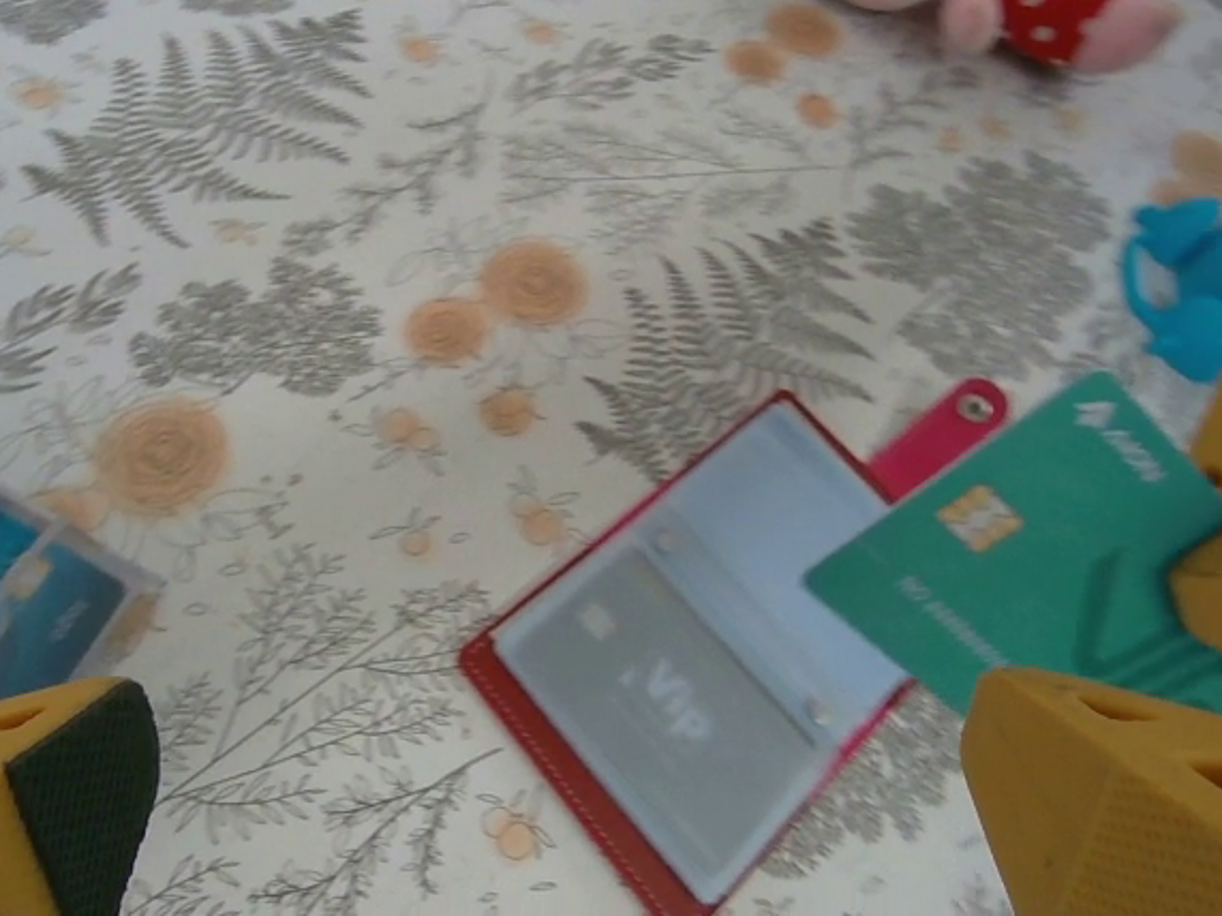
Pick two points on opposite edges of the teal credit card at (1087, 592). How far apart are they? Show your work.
Real span ≈ 5.3 cm
Opposite edges: (944, 699), (1219, 495)
Apparent span = sqrt((1219 - 944)^2 + (699 - 495)^2) = 342 px
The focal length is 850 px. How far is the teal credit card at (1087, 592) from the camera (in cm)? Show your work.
Depth = focal length * real span / apparent span = 850 * 5.3 / 342 = 13.2 cm
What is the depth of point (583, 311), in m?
0.327
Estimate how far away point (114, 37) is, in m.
0.351
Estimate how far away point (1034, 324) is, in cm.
36.0
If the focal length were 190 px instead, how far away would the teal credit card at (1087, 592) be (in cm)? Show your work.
Depth = focal length * real span / apparent span = 190 * 5.3 / 342 = 2.9 cm
